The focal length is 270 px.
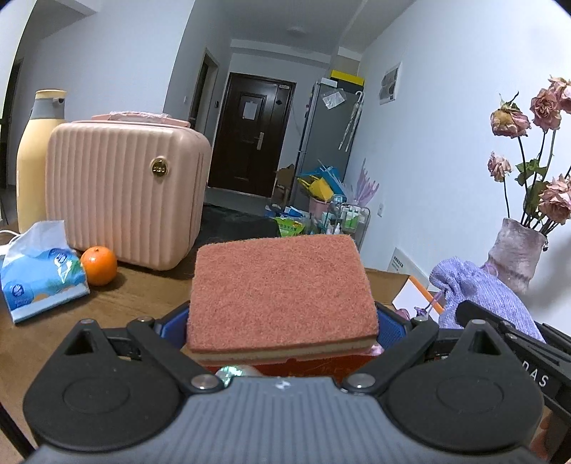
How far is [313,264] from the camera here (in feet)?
0.465

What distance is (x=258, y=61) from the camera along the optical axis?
12.825 feet

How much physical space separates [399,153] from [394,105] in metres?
0.499

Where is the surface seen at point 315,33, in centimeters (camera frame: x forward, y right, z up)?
(294.2, 44.0, 290.0)

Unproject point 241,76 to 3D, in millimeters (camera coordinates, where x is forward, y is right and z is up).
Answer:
(4042, -746, 2854)

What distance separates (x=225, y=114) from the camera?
14.045 feet

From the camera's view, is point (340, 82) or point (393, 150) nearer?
point (393, 150)

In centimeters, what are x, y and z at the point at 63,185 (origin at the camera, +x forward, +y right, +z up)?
(33.7, -38.2, 9.3)

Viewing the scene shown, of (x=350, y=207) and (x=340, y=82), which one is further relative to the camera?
(x=340, y=82)

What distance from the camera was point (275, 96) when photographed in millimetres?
4199

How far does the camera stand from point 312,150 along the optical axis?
2848 millimetres

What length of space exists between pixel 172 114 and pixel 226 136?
2.027 m

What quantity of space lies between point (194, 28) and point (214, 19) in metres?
0.693

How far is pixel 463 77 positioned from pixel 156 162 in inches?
55.06

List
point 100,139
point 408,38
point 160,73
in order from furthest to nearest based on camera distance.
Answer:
point 160,73 → point 408,38 → point 100,139

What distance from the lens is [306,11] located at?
2.325m

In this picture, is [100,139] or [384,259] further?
[384,259]

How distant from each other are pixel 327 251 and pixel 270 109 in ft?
15.514

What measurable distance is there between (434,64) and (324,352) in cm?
178.6

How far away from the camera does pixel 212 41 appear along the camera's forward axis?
277.4 cm

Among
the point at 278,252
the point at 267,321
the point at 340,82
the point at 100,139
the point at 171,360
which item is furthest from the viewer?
the point at 340,82

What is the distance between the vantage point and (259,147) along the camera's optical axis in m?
4.525

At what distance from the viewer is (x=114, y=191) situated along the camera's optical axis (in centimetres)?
35.2
